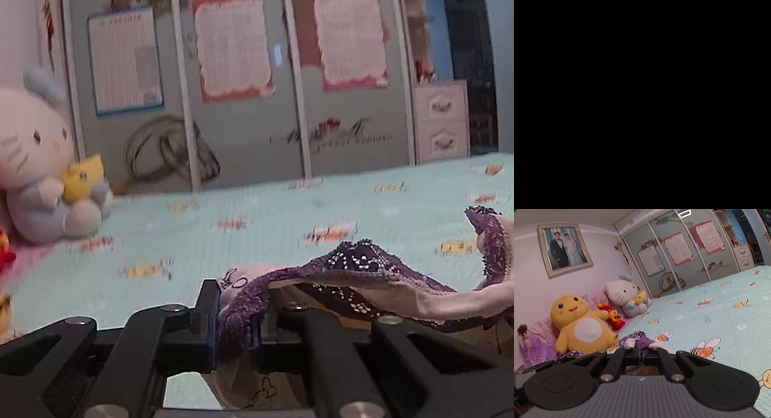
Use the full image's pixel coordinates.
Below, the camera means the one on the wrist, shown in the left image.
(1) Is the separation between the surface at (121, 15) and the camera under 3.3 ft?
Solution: No
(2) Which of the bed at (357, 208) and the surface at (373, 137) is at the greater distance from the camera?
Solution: Of the bed at (357, 208) and the surface at (373, 137), the one with the larger depth is the surface at (373, 137).
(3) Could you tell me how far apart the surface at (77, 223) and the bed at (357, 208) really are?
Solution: The distance separating the surface at (77, 223) and the bed at (357, 208) is roughly 2.9 ft.
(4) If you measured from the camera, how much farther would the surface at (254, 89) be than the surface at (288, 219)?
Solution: Seen from the camera, the surface at (254, 89) lies further off than the surface at (288, 219) by about 4.0 ft.
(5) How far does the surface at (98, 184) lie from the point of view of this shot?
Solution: The camera sees the surface at (98, 184) at a depth of 4.5 ft.
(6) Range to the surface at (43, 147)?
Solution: The camera is separated from the surface at (43, 147) by 4.0 ft.
